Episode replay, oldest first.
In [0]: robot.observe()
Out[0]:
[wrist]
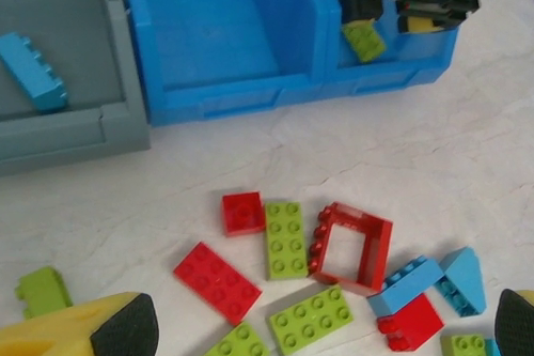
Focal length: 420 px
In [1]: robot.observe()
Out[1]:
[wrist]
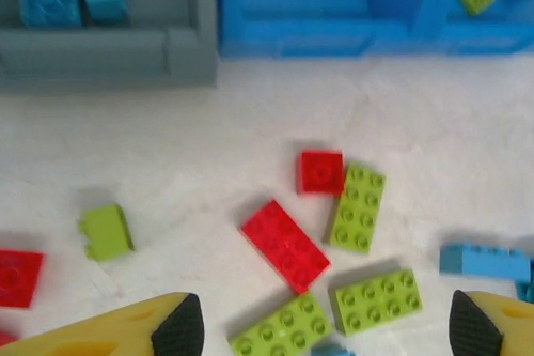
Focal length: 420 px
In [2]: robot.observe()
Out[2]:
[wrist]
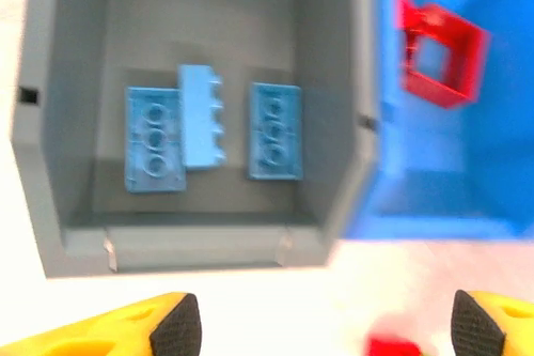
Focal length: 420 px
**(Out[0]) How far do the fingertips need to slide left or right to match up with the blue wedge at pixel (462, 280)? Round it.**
Around 0.12 meters right.

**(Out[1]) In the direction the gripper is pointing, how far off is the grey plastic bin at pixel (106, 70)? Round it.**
Approx. 0.18 meters.

